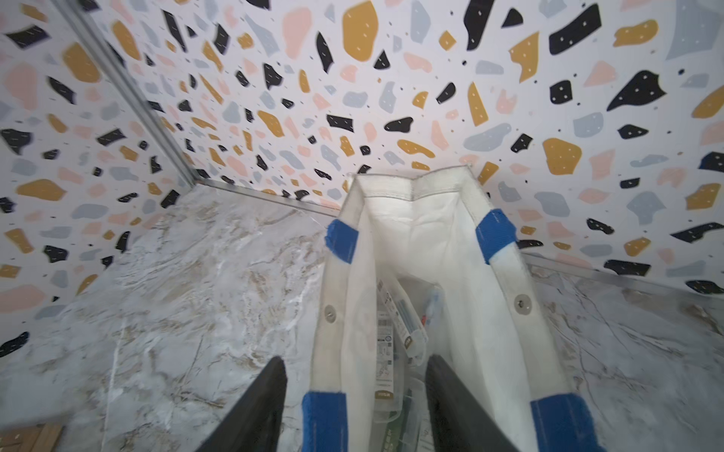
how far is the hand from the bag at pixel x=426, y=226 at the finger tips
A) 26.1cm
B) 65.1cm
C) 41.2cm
A
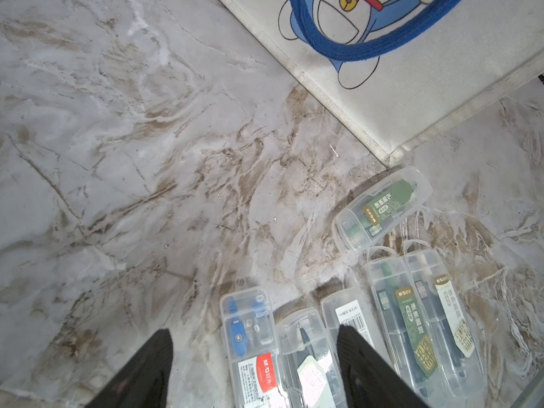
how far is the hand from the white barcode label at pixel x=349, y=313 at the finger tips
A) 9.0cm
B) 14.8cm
B
